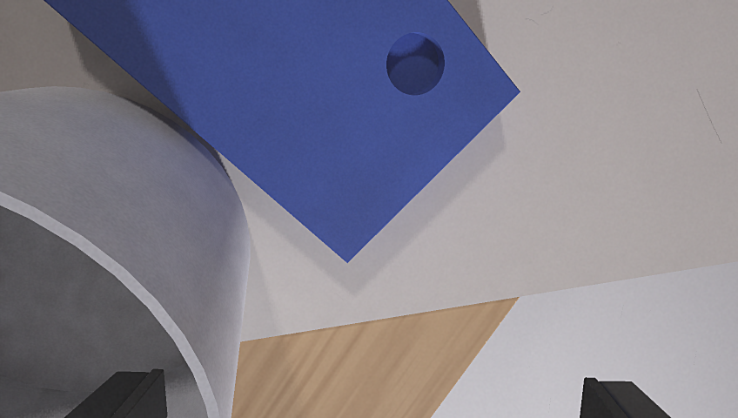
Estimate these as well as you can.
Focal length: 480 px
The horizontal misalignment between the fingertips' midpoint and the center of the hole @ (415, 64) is 7.1 cm.
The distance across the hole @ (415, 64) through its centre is 2.1 cm.
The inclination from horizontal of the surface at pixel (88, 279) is 0°.
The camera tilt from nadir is 21°.
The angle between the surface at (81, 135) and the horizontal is 90°.
